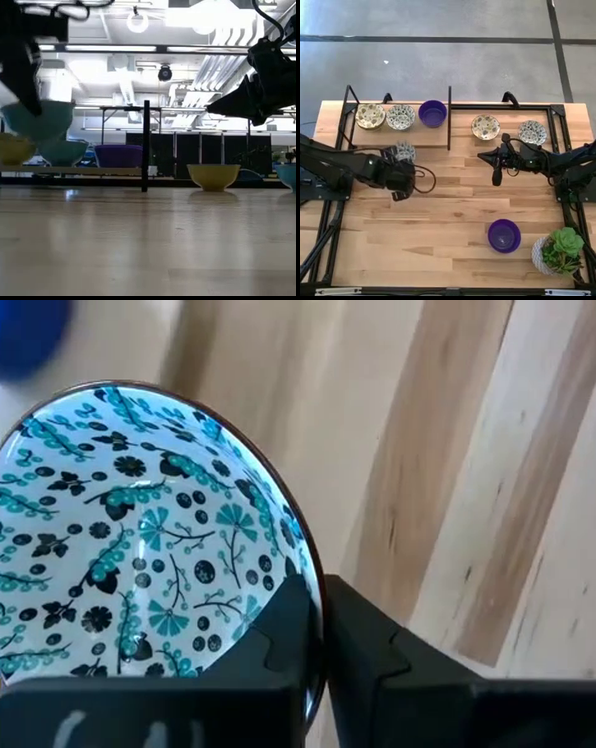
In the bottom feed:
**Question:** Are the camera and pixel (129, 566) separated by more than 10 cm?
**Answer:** Yep

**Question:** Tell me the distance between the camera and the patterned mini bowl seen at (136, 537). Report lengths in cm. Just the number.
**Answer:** 14.9

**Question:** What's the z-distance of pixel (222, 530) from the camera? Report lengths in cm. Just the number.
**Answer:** 14.2

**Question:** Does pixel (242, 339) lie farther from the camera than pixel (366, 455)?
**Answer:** Yep

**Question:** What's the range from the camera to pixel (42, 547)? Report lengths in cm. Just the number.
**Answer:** 14.0

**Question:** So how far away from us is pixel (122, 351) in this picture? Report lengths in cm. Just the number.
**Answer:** 24.0

